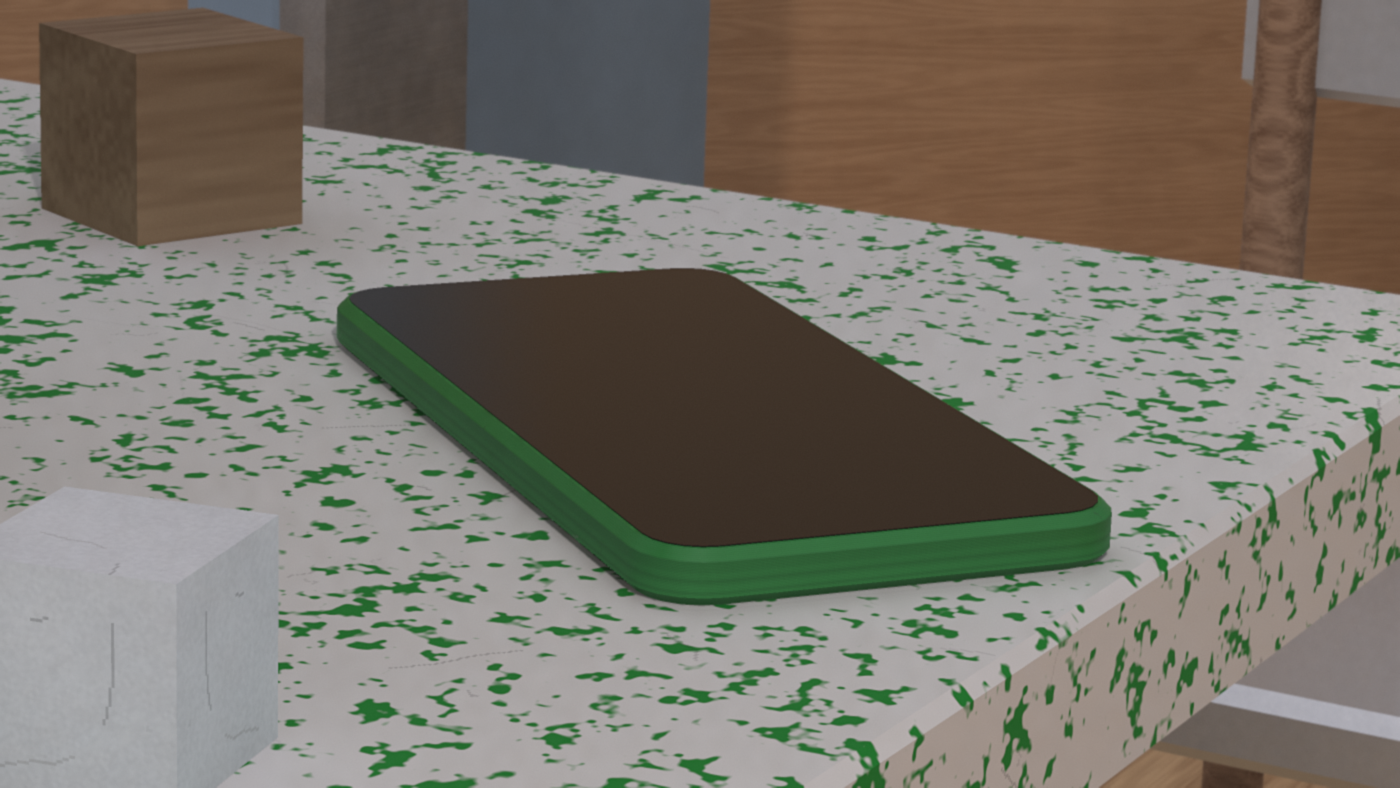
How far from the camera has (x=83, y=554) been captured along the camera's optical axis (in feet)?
1.413

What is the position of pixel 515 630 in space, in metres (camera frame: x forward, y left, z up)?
(0.495, 0.024, -0.031)

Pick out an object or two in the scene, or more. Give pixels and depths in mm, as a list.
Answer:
- phone [718,437]: 555 mm

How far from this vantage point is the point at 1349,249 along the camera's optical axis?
329.0 cm

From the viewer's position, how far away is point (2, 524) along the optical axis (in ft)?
1.444

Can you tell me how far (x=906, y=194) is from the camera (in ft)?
10.361

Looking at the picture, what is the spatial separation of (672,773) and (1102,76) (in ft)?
9.089

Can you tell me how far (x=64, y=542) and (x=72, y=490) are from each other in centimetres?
2.0

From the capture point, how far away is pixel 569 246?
703 millimetres

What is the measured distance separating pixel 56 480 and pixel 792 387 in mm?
113

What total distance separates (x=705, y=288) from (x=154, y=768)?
23.0 cm

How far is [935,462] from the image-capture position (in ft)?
1.793

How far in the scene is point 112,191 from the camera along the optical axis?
0.696 m

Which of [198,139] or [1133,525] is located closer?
[1133,525]

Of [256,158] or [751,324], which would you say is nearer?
[751,324]

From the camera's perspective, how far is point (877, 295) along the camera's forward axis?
0.675 m

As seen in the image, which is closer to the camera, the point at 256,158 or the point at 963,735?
the point at 963,735

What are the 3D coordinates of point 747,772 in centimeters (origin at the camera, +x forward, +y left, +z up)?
(44.9, -0.6, -4.5)
